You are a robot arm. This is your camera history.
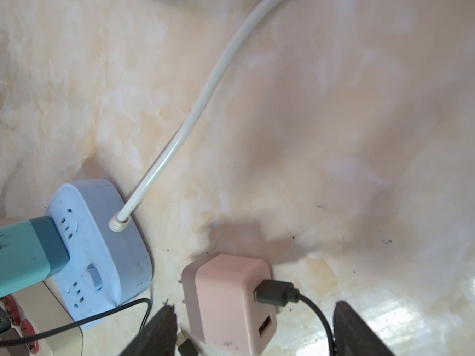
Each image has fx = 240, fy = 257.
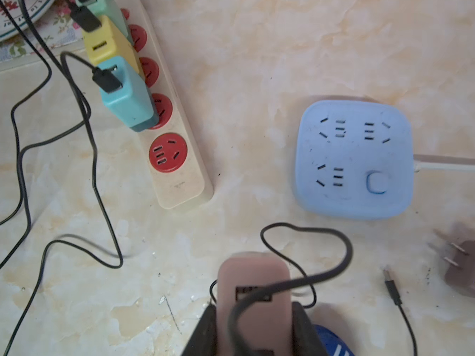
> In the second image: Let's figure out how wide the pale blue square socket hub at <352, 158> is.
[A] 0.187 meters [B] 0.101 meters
B
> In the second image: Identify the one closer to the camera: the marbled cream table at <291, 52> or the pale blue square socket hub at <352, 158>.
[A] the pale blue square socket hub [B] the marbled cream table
A
